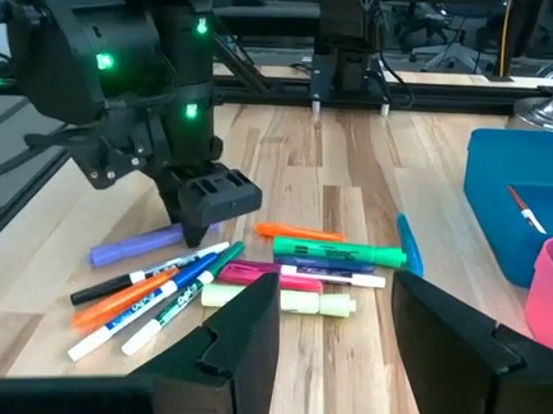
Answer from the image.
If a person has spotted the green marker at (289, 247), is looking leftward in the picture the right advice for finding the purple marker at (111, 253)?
Yes.
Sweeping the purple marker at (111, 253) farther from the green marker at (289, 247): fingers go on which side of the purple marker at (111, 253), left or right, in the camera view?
Right.
